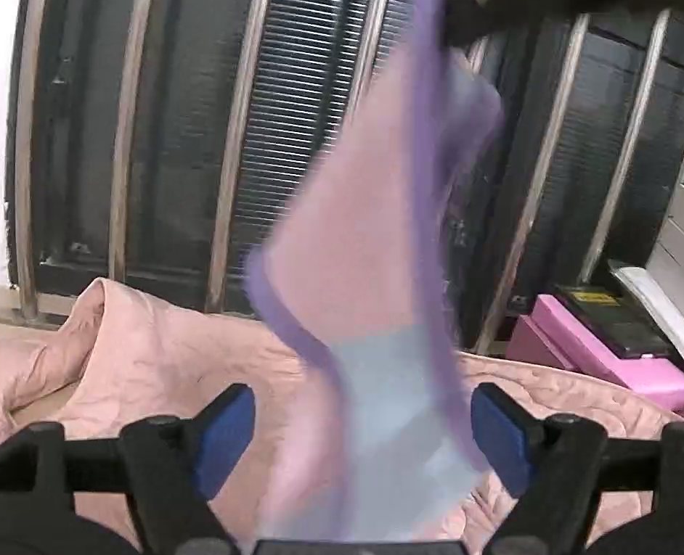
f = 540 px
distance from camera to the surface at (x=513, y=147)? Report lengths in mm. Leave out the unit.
734

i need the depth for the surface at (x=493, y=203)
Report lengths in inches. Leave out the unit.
30.5

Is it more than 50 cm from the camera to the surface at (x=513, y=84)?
Yes.

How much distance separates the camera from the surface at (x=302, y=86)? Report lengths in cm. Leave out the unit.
69.4

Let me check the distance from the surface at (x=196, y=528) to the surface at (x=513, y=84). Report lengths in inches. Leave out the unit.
30.0

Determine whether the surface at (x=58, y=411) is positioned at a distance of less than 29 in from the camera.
Yes.

